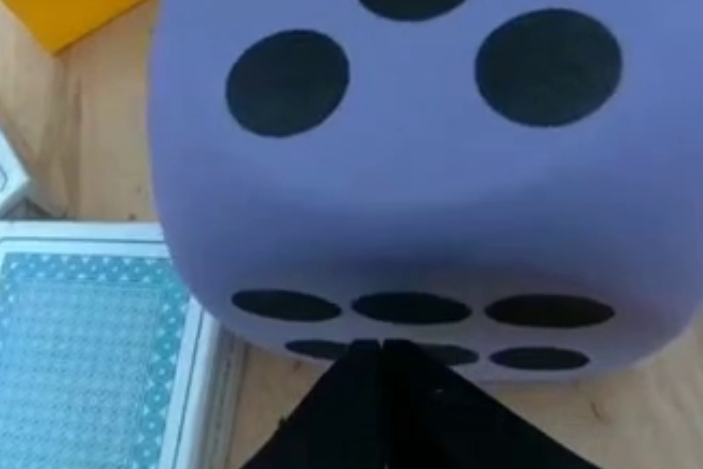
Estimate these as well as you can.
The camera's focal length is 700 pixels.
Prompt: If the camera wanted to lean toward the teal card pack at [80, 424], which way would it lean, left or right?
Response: left

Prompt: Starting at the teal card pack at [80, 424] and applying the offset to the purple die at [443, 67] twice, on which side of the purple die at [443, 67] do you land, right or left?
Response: right

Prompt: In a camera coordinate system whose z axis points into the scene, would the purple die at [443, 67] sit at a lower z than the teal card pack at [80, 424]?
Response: yes

